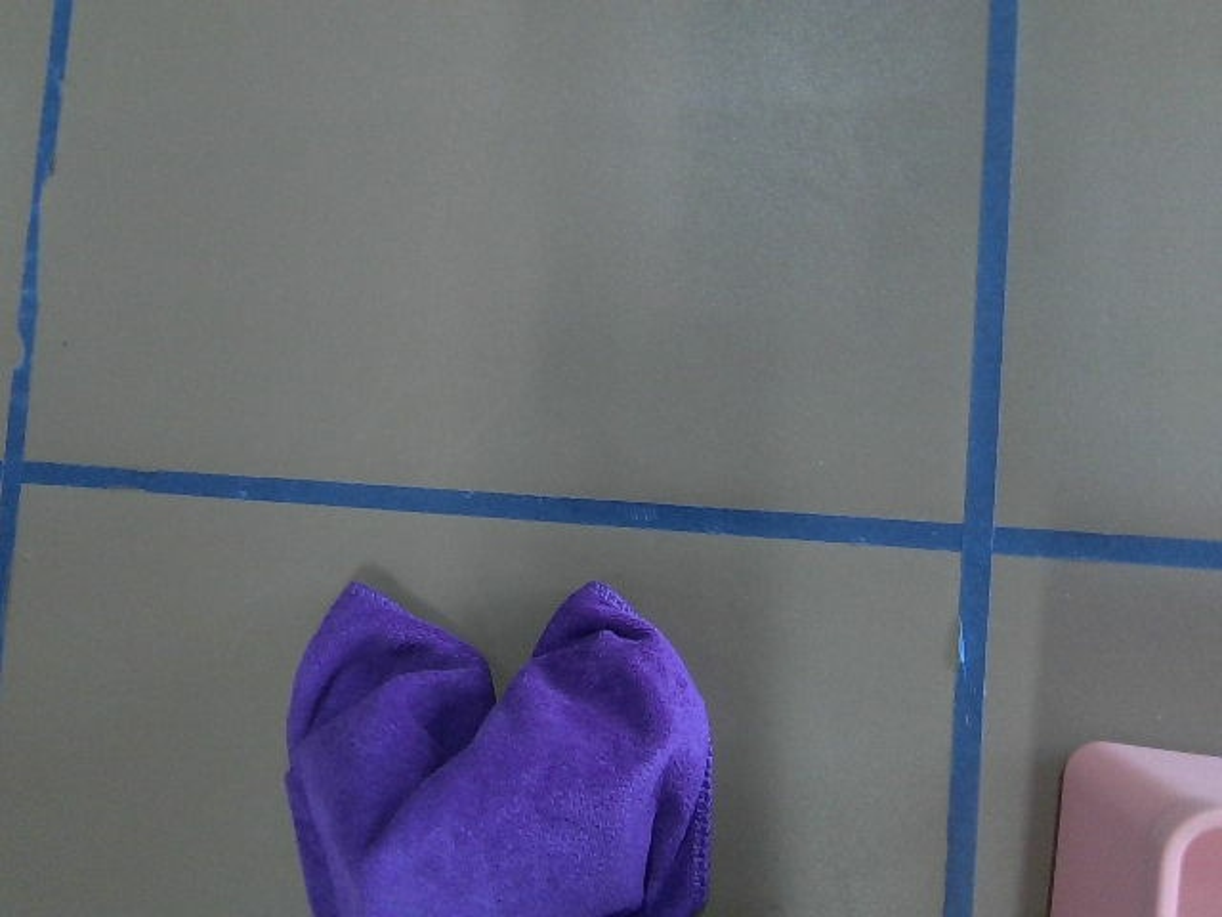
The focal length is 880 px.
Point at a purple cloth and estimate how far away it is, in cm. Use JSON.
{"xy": [558, 801], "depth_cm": 28.0}
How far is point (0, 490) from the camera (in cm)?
39.2
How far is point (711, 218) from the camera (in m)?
0.342
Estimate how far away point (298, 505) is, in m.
0.367
